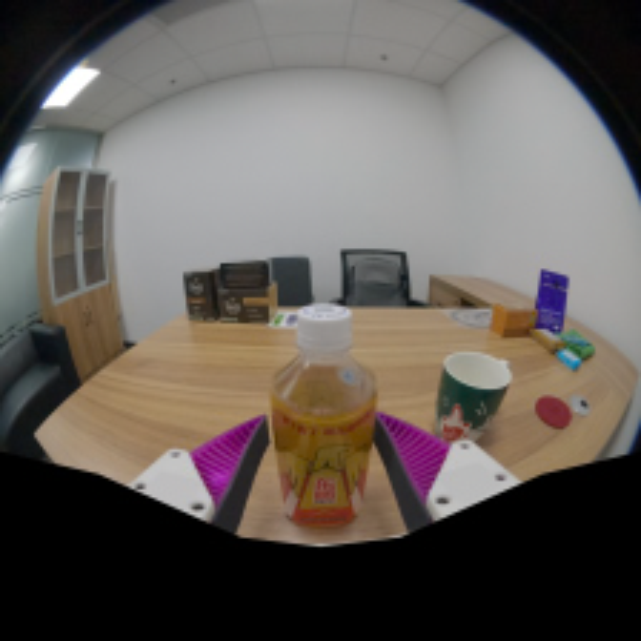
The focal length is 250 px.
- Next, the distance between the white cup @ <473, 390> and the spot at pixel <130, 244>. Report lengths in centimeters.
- 244.6 cm
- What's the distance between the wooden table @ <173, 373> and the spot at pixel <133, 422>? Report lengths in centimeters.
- 15.0 cm
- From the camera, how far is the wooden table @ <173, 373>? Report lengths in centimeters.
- 39.4 cm
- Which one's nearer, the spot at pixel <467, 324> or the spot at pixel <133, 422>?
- The spot at pixel <133, 422>
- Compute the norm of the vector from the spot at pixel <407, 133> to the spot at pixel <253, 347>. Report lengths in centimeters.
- 193.7 cm
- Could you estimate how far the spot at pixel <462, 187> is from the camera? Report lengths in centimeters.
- 154.8 cm
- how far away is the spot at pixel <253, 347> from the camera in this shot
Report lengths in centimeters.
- 51.4 cm
